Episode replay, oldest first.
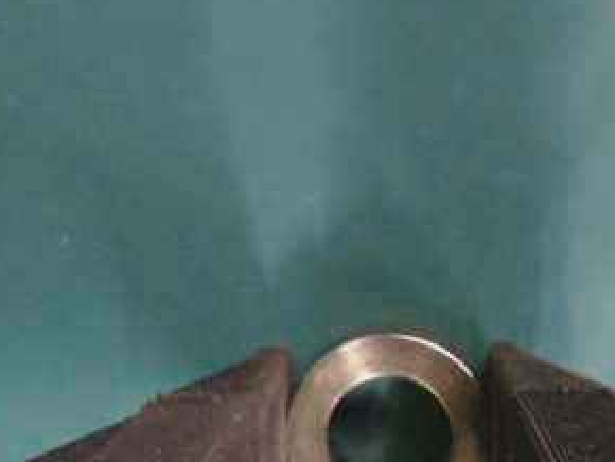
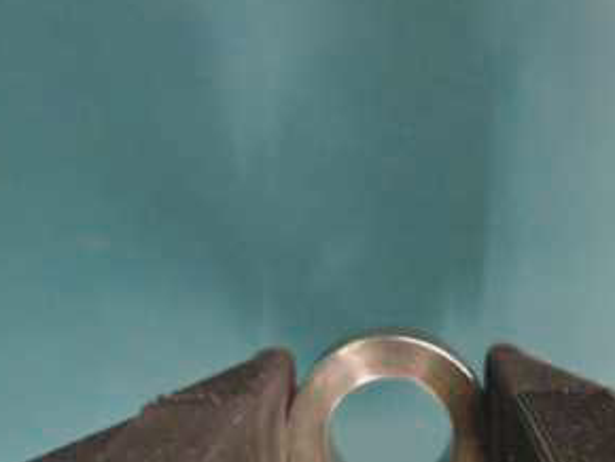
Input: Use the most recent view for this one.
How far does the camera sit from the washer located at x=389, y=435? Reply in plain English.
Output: The range from the camera to the washer located at x=389, y=435 is 6.6 inches.
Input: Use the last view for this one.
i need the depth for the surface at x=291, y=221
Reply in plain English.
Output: The scene depth at the surface at x=291, y=221 is 6.4 inches.
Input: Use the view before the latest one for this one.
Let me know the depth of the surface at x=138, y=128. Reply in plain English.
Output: In camera coordinates, the surface at x=138, y=128 has a depth of 5.8 inches.
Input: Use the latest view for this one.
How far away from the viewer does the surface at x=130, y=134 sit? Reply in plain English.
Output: The surface at x=130, y=134 is at a depth of 6.5 inches.
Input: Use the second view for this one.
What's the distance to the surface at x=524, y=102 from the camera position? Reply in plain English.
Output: The camera sees the surface at x=524, y=102 at a depth of 6.3 inches.
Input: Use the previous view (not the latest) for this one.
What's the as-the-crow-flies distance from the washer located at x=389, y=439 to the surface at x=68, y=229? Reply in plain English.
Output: Between the washer located at x=389, y=439 and the surface at x=68, y=229, the distance is 1.8 inches.
